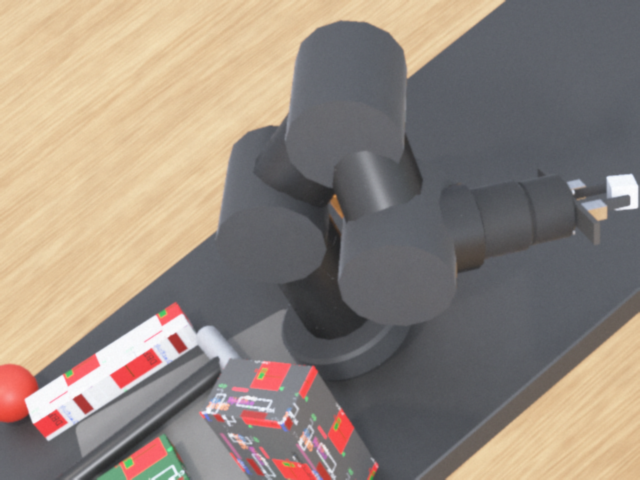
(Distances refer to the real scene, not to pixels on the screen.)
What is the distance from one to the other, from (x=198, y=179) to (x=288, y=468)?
1690mm

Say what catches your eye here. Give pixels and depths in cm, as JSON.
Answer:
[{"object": "box", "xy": [284, 424], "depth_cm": 136.3}]

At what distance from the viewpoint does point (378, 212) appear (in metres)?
1.385

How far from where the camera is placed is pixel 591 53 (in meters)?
1.799

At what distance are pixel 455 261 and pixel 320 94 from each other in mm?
198

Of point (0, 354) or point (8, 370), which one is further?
point (0, 354)

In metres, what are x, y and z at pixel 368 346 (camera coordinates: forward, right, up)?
(1.569, 0.050, -0.109)

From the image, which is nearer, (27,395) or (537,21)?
(27,395)

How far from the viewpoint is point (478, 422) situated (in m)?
1.484

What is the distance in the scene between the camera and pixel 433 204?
139.9 centimetres

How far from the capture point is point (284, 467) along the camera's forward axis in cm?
143.1

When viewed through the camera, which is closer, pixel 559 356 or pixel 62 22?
pixel 559 356

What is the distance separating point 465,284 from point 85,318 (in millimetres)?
1428

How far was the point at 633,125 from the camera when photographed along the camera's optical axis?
5.525 feet

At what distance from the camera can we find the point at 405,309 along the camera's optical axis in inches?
55.44

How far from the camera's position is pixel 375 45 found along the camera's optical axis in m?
1.406

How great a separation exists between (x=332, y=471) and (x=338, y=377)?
7.01 inches

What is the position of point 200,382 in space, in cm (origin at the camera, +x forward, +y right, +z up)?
(165.3, -12.9, -15.4)
